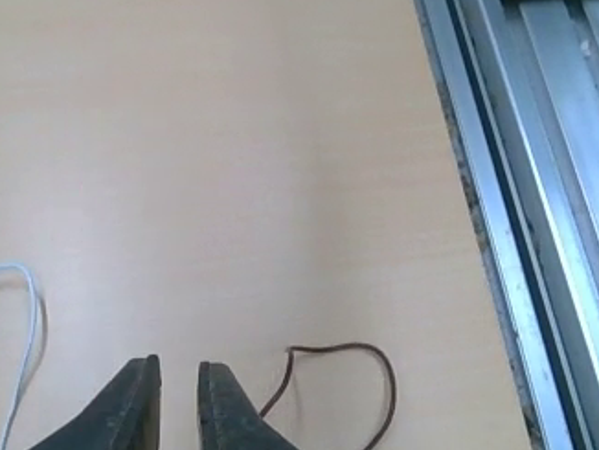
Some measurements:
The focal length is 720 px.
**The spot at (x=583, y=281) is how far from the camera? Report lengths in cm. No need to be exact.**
29 cm

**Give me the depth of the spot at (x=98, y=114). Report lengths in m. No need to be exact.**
0.30 m

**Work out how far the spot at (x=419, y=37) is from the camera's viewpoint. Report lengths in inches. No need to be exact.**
13 in

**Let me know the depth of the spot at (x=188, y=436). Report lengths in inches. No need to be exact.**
10 in

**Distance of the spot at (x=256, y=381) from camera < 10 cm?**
no

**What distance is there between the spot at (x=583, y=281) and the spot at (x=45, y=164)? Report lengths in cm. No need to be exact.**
22 cm

